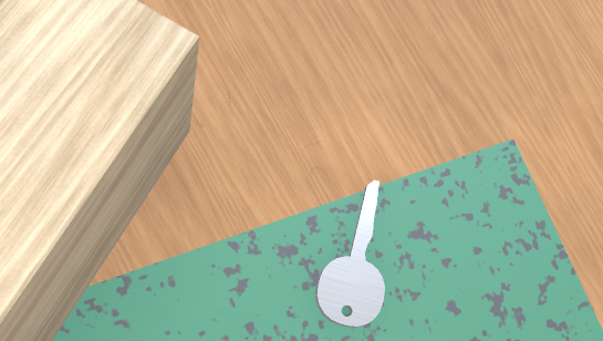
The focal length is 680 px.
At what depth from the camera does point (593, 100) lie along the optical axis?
11.68 inches

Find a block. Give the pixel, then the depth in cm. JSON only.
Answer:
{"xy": [24, 187], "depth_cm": 16.8}

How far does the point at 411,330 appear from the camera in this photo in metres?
0.248

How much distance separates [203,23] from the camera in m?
0.271

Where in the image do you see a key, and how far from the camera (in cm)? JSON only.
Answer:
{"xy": [353, 275], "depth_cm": 24.7}

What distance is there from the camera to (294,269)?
0.811ft

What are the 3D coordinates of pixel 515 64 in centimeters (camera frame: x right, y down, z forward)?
(9.3, -4.6, 29.4)

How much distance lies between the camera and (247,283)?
243 millimetres

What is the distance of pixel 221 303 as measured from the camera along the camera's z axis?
0.239m

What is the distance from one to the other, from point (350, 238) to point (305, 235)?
0.055ft

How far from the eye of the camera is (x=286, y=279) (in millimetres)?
246

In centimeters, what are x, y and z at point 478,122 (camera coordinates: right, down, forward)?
(7.4, -2.0, 28.2)

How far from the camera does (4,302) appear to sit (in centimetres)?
15.9
